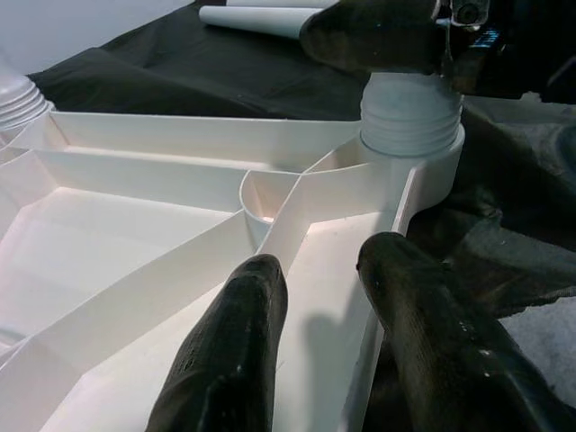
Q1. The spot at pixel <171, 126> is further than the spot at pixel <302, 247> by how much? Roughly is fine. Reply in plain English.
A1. Approximately 7 centimetres.

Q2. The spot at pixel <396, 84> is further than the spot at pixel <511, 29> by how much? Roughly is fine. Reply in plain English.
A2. Approximately 4 centimetres.

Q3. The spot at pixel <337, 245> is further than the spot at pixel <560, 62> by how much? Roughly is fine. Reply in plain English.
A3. Approximately 6 centimetres.

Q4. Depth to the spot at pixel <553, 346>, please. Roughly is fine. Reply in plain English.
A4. About 13 centimetres.

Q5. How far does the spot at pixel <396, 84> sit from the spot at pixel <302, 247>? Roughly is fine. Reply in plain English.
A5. Looks like 9 centimetres.

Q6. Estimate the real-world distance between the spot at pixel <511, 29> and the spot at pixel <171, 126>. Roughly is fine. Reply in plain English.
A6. Around 20 centimetres.

